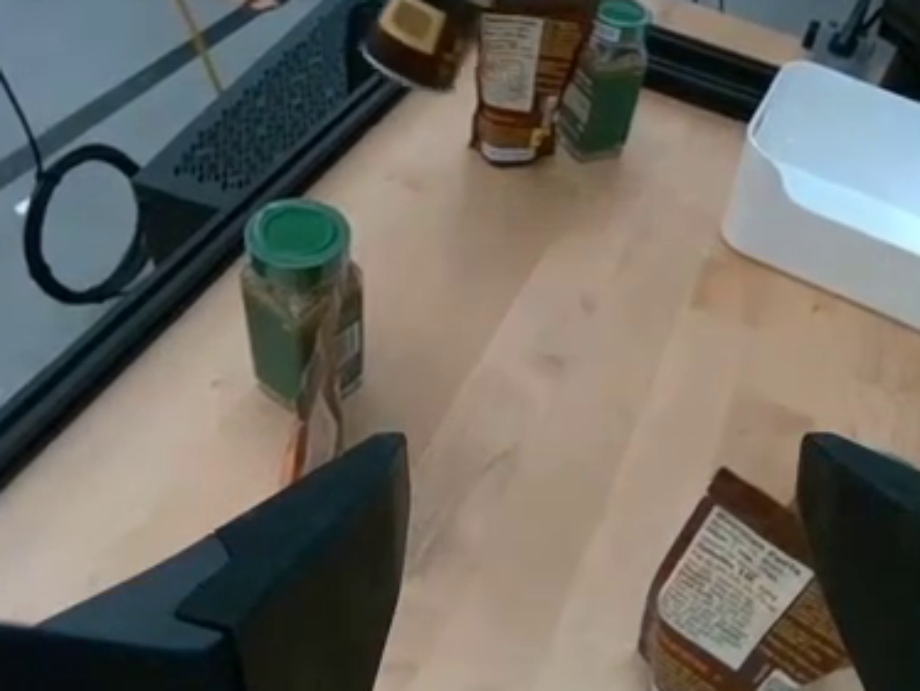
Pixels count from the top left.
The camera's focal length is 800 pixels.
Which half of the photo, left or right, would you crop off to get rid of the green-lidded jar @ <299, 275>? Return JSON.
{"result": "left"}
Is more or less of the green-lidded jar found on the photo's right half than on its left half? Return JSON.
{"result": "less"}
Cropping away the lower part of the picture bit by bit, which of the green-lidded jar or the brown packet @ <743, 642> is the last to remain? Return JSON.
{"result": "the green-lidded jar"}
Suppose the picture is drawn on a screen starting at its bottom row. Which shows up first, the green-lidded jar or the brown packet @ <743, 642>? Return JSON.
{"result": "the brown packet"}
